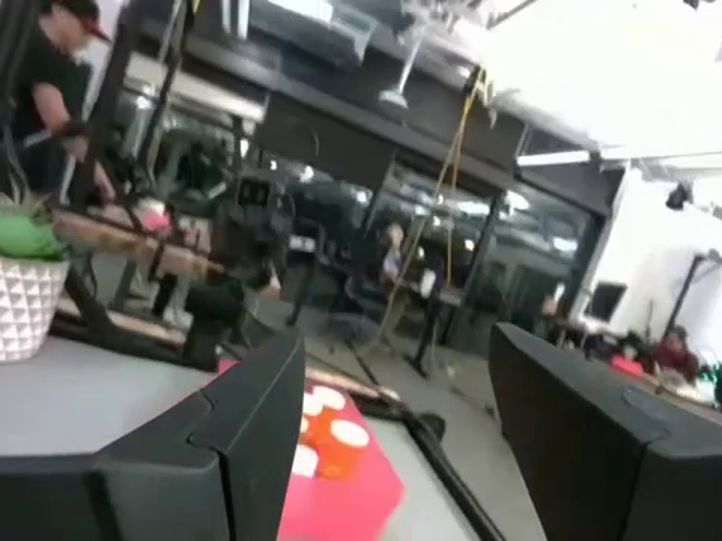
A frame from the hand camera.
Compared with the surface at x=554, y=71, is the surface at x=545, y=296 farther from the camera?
yep
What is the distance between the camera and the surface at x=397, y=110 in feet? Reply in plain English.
The depth of the surface at x=397, y=110 is 14.5 feet.
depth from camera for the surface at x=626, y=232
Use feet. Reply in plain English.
The z-distance from the camera to the surface at x=626, y=232 is 15.7 feet.
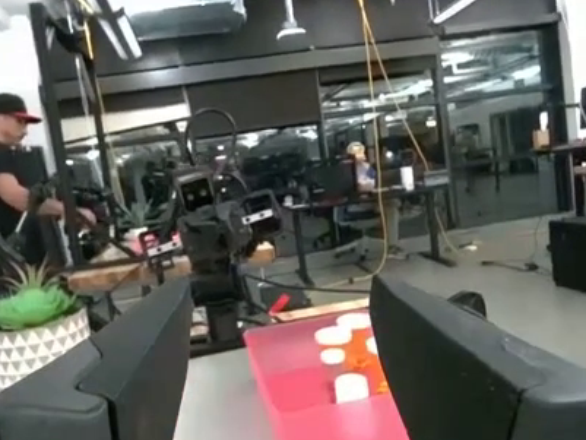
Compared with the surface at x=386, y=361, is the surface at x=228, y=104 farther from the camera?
yep
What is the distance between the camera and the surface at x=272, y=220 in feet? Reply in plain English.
The depth of the surface at x=272, y=220 is 2.1 feet.
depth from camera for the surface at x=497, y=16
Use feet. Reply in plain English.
The z-distance from the camera to the surface at x=497, y=16 is 16.1 feet.
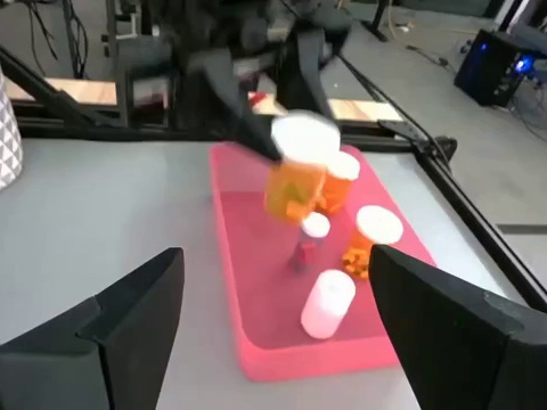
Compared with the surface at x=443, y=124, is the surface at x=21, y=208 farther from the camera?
nope
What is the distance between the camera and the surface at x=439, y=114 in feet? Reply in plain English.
The depth of the surface at x=439, y=114 is 8.8 feet.
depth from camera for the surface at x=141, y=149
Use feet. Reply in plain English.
The z-distance from the camera to the surface at x=141, y=149 is 1.6 feet.
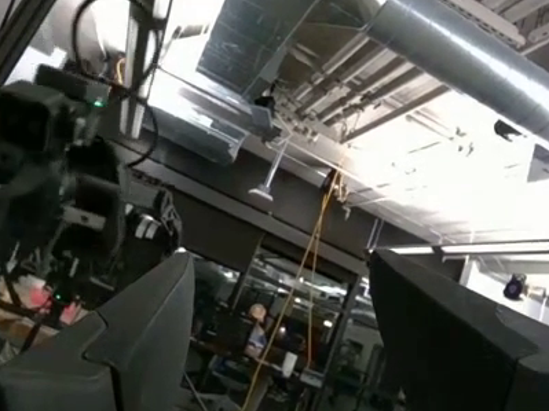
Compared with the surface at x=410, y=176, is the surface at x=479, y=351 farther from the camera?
nope
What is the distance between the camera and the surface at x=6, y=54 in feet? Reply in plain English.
The depth of the surface at x=6, y=54 is 2.2 feet.
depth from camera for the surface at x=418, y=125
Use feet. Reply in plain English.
The z-distance from the camera to the surface at x=418, y=125 is 11.5 feet.
